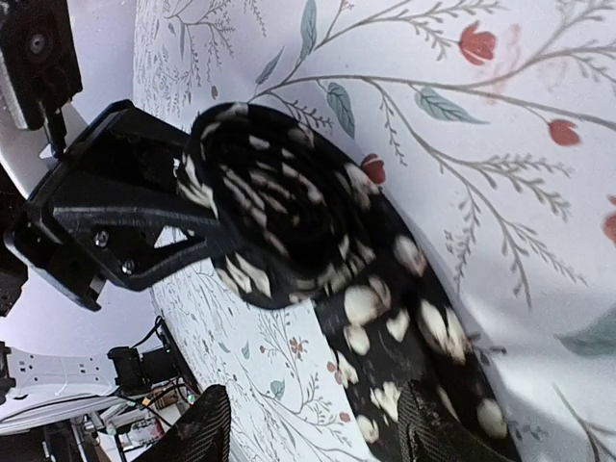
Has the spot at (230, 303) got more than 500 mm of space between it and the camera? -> Nope
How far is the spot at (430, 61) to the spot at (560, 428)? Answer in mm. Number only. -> 111
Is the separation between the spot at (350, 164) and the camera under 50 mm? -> Nope
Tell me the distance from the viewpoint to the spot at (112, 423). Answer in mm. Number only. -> 1066
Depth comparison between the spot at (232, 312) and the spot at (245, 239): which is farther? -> spot at (232, 312)
